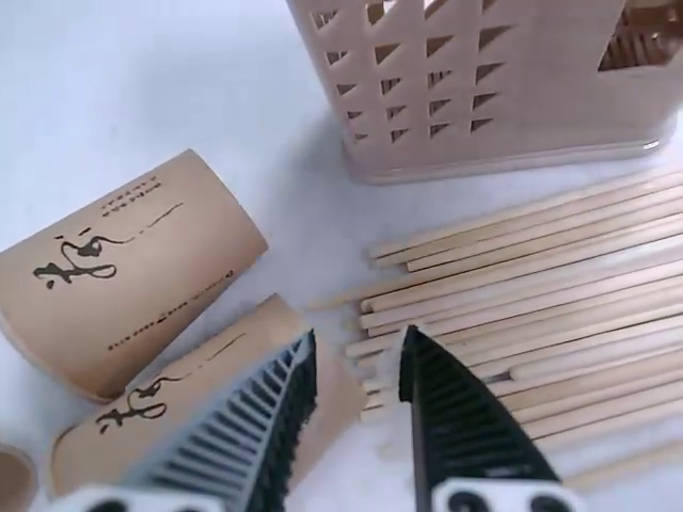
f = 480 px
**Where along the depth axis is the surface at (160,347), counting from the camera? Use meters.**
Roughly 0.187 m from the viewpoint.

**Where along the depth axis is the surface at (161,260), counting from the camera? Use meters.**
Roughly 0.171 m from the viewpoint.

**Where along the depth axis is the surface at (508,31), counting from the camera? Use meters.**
Roughly 0.139 m from the viewpoint.

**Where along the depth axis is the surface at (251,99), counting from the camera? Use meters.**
Roughly 0.252 m from the viewpoint.

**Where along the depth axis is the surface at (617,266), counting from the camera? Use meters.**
Roughly 0.188 m from the viewpoint.

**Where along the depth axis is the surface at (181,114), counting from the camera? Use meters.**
Roughly 0.258 m from the viewpoint.

